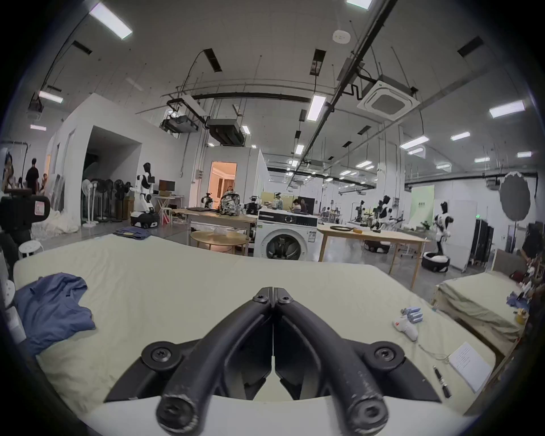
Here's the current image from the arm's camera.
The point at (157, 226) and the point at (280, 133): how much farther off is the second one?
Estimated 4.74 meters.
the depth at the point at (134, 190)?
It's about 2.81 meters away.
Give me the depth of the point at (241, 200).
6.42 meters.
I need the actual distance from the point at (280, 133) to the point at (241, 200), not the on-screen one.
Somewhere around 4.61 meters.
